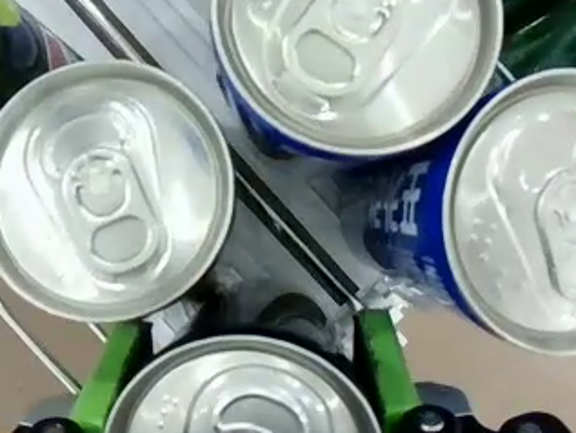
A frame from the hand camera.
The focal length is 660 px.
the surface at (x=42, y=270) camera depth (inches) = 4.8
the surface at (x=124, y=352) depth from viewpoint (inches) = 5.2
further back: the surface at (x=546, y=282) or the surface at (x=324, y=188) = surface at (x=324, y=188)
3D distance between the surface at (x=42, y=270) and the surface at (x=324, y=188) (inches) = 5.4
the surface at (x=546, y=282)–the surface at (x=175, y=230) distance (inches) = 2.7
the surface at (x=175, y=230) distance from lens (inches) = 4.8
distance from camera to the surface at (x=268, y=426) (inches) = 4.4
